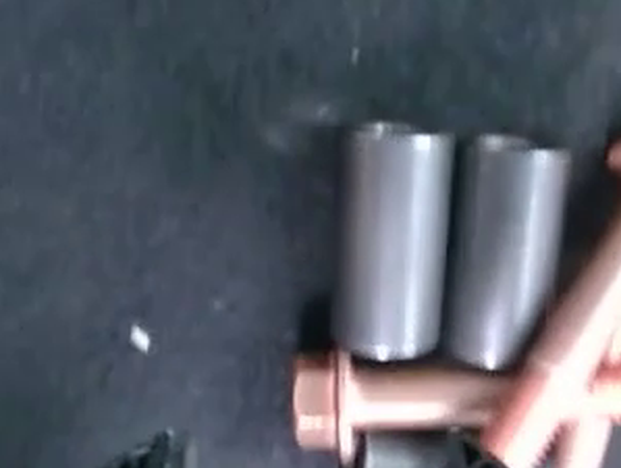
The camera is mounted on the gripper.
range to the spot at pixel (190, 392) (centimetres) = 17.8
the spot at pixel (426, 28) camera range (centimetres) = 17.0
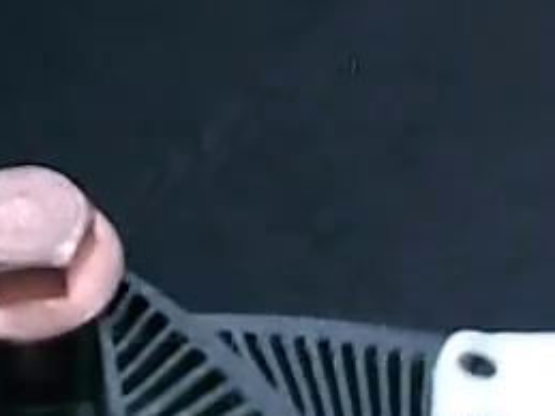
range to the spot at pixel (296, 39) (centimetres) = 38.4
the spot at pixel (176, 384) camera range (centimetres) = 10.7
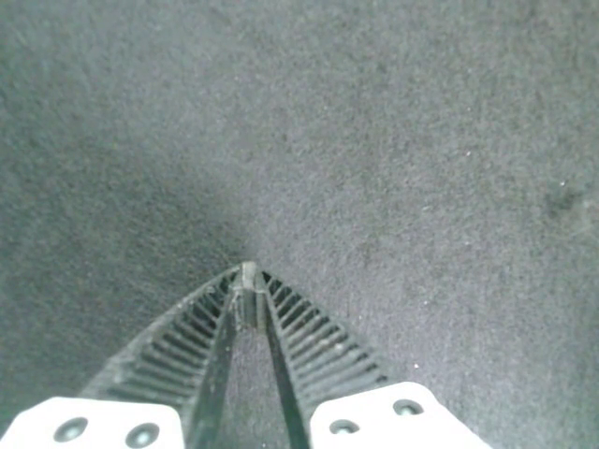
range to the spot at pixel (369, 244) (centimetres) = 13.7
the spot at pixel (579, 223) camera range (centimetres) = 14.0
